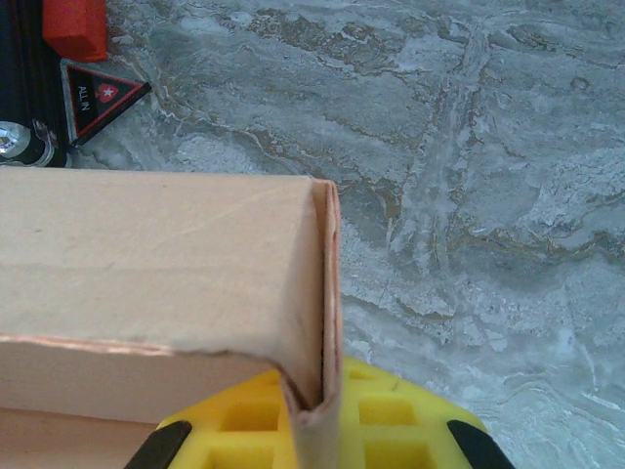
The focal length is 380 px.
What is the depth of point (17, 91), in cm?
22.4
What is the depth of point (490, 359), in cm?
25.4
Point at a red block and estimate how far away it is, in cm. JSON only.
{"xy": [74, 23], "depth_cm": 26.4}
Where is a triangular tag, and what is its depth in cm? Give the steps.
Position in the image: (99, 97)
Edge pixels: (88, 139), (106, 73)
Apparent size = sqrt((106 - 88)^2 + (139 - 73)^2) = 68 px
True size: about 5.1 cm
Depth = focal length * true size / apparent size = 380 * 5.1 / 68 = 28.5 cm
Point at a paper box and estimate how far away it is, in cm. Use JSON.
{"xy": [154, 288], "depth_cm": 6.9}
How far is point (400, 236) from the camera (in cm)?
26.9
